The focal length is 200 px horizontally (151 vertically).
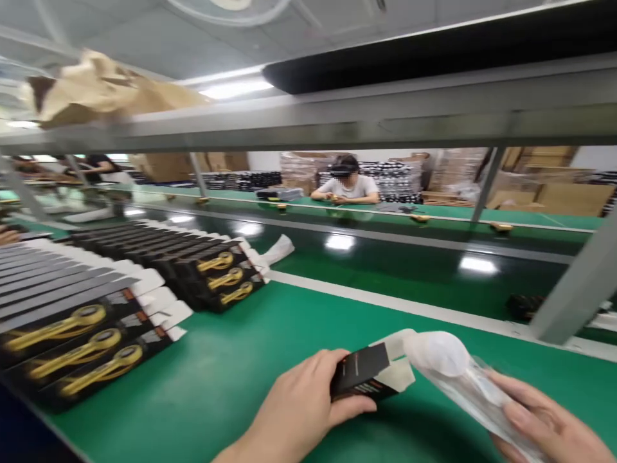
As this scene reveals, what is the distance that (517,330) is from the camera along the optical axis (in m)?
0.306

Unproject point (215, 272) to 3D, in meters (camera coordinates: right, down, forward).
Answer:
(-0.177, 0.107, 0.444)

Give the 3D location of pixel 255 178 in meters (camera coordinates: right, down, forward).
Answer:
(-1.395, -1.953, 5.925)

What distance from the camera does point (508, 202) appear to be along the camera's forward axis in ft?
8.503

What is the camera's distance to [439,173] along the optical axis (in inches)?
161.29

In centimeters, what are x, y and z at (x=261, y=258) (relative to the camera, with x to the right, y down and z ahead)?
(-12.0, 9.6, 57.7)

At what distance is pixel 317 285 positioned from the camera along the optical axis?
49.7cm

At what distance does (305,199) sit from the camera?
1641 mm

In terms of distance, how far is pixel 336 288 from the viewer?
0.472 meters

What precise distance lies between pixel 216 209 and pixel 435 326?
5.919 ft

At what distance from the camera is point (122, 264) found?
468 mm

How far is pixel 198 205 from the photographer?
1.711m

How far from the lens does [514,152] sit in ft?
9.248
